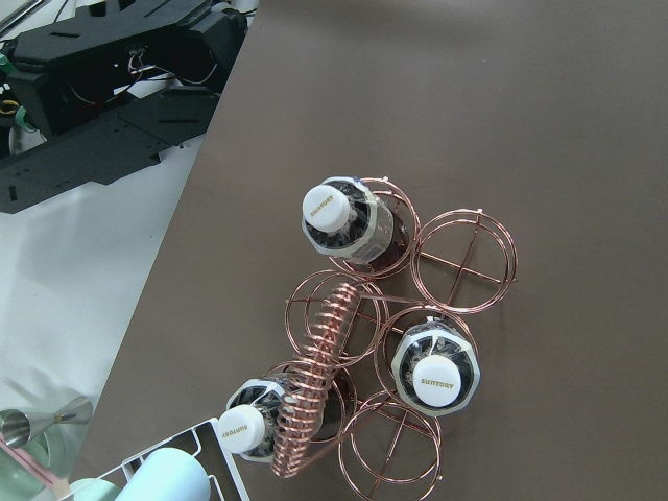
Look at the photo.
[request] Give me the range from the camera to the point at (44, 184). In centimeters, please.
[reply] 69.9 cm
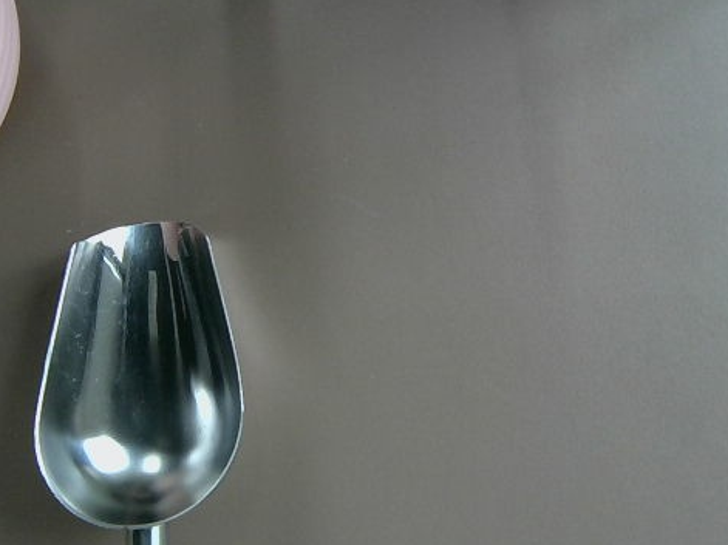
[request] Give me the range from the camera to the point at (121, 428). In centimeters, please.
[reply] 34.2 cm
